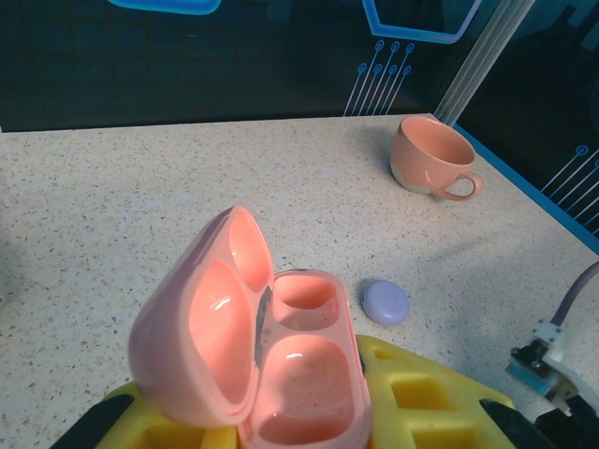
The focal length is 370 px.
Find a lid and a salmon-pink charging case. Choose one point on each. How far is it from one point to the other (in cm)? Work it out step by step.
Lid: at (194, 340), depth ≈ 5.8 cm
Salmon-pink charging case: at (240, 345), depth ≈ 7.1 cm
Offset in the image plane ≈ 0.7 cm
Depth offset = 7.1 − 5.8 = 1.3 cm
Straight-line distance = √(offset in the image plane² + depth offset²) = √(0.7² + 1.3²) = 1.5 cm
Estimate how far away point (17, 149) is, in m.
0.391
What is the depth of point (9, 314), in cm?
27.6
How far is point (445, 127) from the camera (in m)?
0.552
